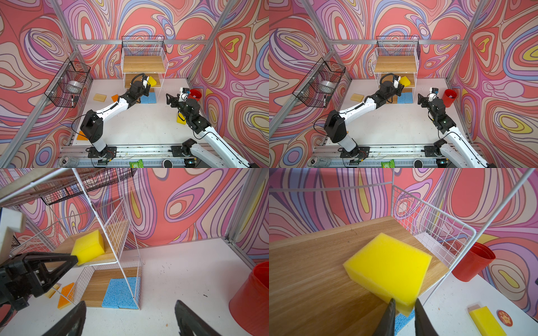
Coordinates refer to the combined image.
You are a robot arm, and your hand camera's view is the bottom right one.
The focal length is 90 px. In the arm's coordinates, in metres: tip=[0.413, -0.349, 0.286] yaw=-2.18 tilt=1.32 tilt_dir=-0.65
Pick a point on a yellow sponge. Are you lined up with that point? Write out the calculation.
Yellow sponge: pixel (390, 262)
Spot straight below the gripper: (403, 304)
Gap right in the image ≈ -0.019 m
Gap up in the image ≈ 0.038 m
Image right, in the arm's axes = (cos(yaw), sin(yaw)) = (cos(-2.18), sin(-2.18)) = (-0.572, -0.820)
Image up, in the arm's axes = (-sin(yaw), cos(yaw)) = (0.820, -0.572)
Move = gap right × image right + gap up × image up = -0.019 × (-0.572, -0.820) + 0.038 × (0.820, -0.572) = (0.042, -0.006) m
New position = tip + move = (0.413, -0.349) + (0.042, -0.006) = (0.455, -0.355) m
Distance to move = √(0.042² + (-0.006)²) = 0.042 m
Lined up (within 0.02 m)? 0.042 ≥ 0.02, so no
